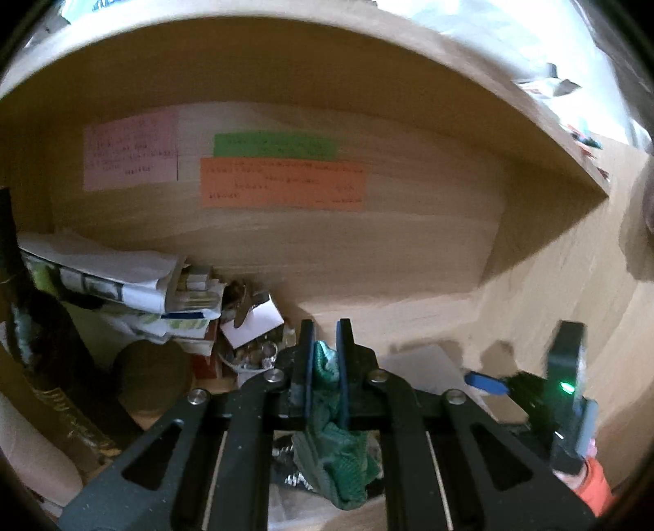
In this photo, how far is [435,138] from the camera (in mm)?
304

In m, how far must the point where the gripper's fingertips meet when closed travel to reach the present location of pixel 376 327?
0.34

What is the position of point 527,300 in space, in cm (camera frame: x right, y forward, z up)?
(37.7, 35.6, -6.7)

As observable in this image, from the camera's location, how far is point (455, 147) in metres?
0.32

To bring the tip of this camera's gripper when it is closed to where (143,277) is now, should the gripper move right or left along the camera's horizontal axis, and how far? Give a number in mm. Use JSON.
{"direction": "left", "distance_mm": 147}

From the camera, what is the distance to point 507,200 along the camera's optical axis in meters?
0.39

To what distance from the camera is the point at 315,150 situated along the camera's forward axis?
0.28 meters

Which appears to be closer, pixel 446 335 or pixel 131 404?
pixel 131 404

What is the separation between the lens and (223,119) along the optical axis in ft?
0.75

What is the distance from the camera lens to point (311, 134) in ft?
0.87

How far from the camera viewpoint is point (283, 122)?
0.816 feet

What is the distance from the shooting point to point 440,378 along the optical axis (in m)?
0.26

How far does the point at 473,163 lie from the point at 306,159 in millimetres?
275

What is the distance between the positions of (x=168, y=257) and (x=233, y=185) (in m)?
0.12

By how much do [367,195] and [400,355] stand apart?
0.694 ft

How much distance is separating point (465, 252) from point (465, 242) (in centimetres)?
2.1

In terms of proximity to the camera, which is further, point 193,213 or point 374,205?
point 374,205

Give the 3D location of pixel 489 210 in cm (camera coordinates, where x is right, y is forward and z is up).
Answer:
(30.7, 39.6, 10.3)

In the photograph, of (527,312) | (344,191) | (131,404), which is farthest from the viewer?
(527,312)

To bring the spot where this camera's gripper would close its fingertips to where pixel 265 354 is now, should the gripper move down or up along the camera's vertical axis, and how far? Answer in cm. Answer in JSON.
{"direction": "down", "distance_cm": 7.3}

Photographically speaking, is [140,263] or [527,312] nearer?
[140,263]

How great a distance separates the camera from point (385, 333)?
0.43 m

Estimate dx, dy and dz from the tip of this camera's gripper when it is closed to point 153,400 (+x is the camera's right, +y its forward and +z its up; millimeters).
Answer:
(-141, 18, -77)

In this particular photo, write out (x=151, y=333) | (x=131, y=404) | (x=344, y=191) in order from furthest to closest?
(x=344, y=191) → (x=151, y=333) → (x=131, y=404)

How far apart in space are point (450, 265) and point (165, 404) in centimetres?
47.1

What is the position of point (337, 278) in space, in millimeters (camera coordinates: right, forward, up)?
(17, 371, -20)

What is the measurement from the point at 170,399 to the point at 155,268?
118mm
